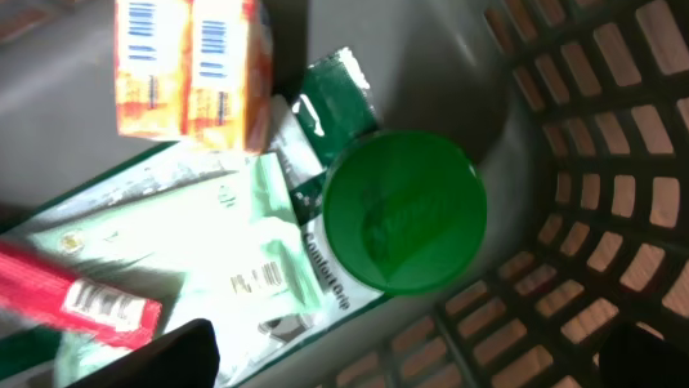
Fingertips to the green lid: how far in inches?

Approximately 2.8 in.

How far in front of the end effector tip, along its axis, is the barcode at (x=263, y=279) in inches?

Approximately 4.0 in.

The barcode at (x=263, y=279) left of the gripper?

Yes.

